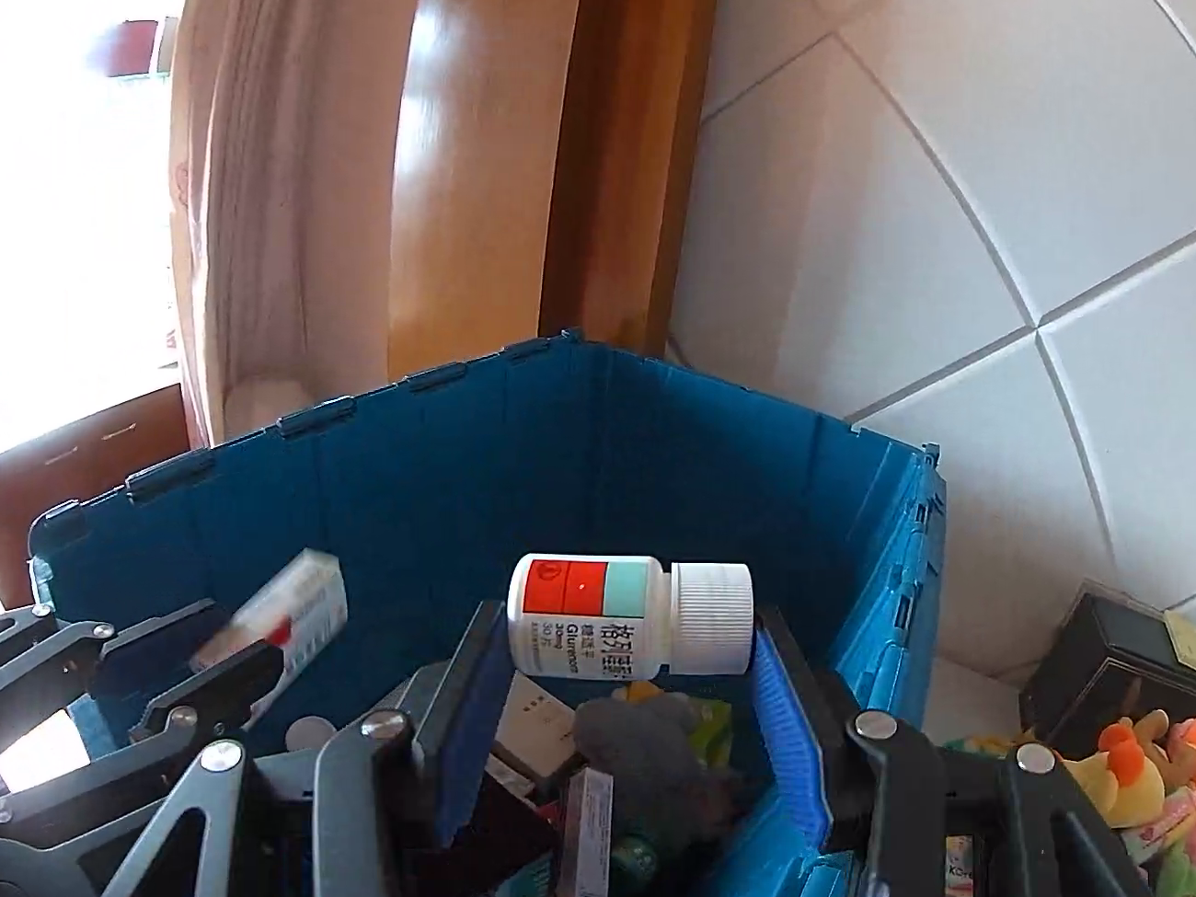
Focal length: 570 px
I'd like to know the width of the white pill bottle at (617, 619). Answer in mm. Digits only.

26

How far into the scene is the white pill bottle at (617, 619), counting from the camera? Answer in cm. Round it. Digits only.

11

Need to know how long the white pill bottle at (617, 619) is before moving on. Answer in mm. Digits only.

50

